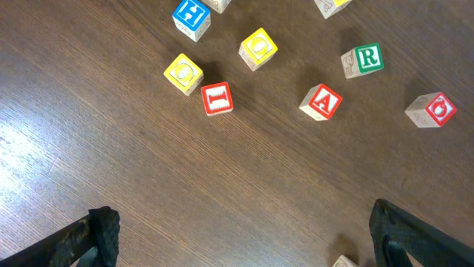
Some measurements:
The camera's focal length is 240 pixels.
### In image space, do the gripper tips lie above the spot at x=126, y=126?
no

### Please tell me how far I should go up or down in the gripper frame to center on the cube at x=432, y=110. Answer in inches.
1.0 down

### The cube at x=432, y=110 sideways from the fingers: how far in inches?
9.0 to the right

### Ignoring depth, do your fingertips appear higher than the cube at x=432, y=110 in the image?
no

